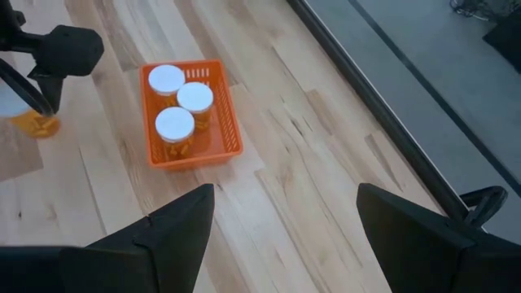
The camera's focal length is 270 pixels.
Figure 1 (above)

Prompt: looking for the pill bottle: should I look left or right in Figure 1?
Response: left

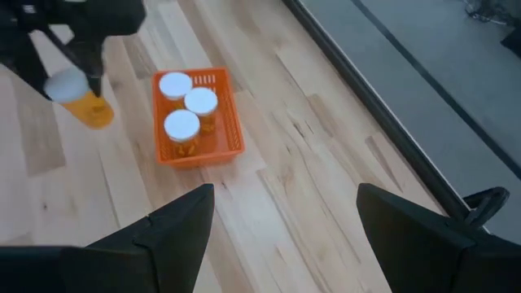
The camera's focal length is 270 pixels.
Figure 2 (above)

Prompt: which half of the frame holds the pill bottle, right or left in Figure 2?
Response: left

